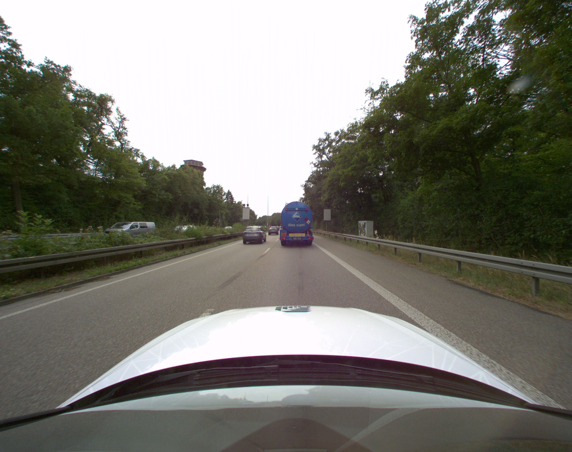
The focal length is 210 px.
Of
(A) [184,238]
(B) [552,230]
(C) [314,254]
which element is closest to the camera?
(B) [552,230]

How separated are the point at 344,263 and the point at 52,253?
9.18m

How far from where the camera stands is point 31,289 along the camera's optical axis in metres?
5.17

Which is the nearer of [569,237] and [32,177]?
[569,237]

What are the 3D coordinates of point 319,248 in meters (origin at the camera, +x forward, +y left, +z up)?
(14.31, -1.99, -1.59)

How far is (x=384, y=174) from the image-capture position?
19386mm

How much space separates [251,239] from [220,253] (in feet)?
18.3

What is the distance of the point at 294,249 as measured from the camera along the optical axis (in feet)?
46.9

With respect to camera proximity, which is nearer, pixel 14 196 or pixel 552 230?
pixel 552 230

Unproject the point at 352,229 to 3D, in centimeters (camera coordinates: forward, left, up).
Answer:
(2961, -865, -70)

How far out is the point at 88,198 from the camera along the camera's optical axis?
84.2ft

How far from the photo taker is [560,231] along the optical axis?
6600 mm

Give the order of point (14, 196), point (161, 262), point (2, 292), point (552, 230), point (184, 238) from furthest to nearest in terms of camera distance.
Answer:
point (14, 196) > point (184, 238) > point (161, 262) > point (552, 230) > point (2, 292)

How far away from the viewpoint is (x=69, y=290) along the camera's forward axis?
5.19 metres

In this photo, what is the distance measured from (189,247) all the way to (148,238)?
291cm

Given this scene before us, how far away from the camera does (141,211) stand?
35.4 m

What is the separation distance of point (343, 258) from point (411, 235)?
8924 mm

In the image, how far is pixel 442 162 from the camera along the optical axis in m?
10.3

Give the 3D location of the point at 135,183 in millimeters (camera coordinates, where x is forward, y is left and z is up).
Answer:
(28427, 20581, 5418)

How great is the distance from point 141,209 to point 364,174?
35.9 meters

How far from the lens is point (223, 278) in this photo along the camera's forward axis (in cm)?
618

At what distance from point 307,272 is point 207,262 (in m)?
4.56

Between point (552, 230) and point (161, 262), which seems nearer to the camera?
point (552, 230)
